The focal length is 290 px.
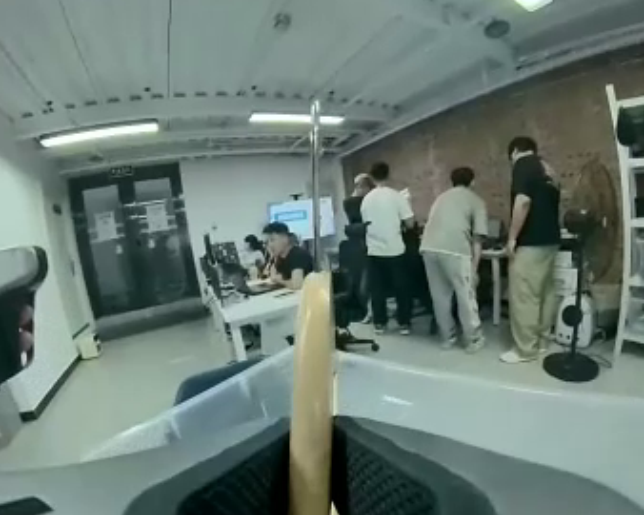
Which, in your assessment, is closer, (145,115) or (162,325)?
(145,115)

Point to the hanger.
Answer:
[309,460]

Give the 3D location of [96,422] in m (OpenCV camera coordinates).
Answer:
(-1.906, 1.357, 1.815)

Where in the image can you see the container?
(610,433)

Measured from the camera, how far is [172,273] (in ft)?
15.79

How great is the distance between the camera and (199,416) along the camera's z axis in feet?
1.23

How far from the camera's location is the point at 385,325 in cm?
301.0

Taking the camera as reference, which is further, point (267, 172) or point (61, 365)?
point (267, 172)

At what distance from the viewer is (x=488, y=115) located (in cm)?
294.7

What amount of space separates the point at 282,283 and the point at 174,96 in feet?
8.45

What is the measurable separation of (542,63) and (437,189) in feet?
6.56

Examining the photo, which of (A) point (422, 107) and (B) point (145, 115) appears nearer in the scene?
(B) point (145, 115)

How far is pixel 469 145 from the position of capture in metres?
3.25

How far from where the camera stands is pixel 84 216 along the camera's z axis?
4.11 metres

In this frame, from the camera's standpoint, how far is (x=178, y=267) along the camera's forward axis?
15.945ft

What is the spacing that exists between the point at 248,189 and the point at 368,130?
2399mm

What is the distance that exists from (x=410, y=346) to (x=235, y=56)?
126.08 inches

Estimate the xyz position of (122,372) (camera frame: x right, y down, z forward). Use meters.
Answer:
(-2.270, 1.282, 2.728)

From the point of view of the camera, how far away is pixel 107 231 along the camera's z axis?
4304 mm
